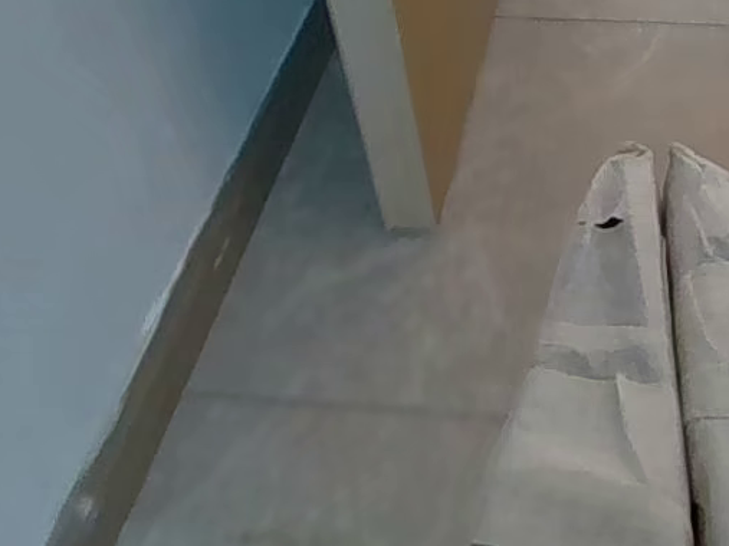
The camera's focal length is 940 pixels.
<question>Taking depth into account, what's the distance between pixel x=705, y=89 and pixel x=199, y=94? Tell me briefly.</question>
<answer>Somewhere around 594 millimeters.</answer>
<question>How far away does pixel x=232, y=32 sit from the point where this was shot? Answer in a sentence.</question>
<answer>I'd estimate 1030 millimeters.</answer>
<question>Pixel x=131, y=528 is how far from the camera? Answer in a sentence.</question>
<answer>I'd say 866 millimeters.</answer>
